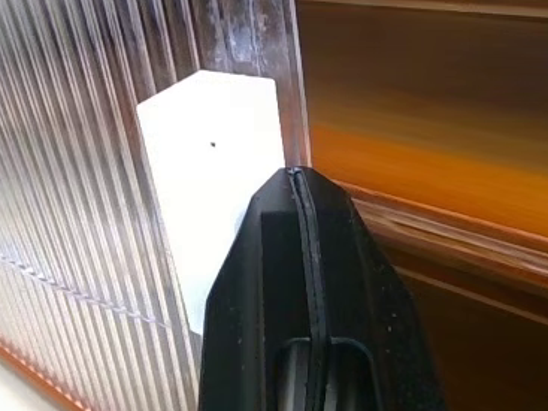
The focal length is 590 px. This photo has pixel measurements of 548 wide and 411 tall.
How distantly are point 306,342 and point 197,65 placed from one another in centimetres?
6.1

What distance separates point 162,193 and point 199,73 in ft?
0.092

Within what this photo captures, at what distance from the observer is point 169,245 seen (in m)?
0.132

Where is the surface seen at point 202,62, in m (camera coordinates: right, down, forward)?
(-0.014, -0.028, 0.111)

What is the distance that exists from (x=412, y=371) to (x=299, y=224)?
2.7 cm

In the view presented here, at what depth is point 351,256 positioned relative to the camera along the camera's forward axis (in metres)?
0.084

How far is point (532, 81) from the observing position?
100mm

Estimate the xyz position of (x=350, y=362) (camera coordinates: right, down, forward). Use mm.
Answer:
(9, 19, 72)

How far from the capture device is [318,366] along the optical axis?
2.85 inches

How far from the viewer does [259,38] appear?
0.112 meters

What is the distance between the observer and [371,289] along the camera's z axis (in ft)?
0.260

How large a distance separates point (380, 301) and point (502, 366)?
0.065 metres

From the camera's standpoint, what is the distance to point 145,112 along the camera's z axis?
119 mm

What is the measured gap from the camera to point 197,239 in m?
0.121

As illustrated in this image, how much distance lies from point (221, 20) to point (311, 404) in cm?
7.3

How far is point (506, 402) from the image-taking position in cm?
12.6

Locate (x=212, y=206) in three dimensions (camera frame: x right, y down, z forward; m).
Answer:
(-0.012, 0.000, 0.114)

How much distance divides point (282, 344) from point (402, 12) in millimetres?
66
